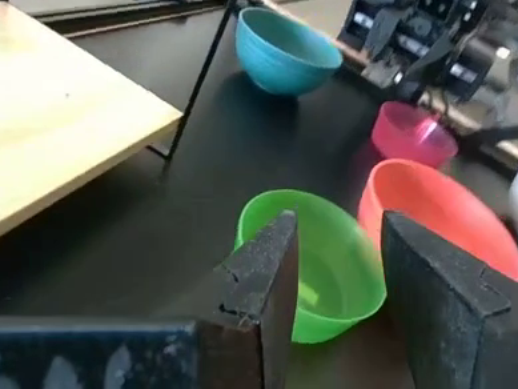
(1) Judging by the image, how wide do you think the bowl at 290,60 is?
Solution: Looks like 128 millimeters.
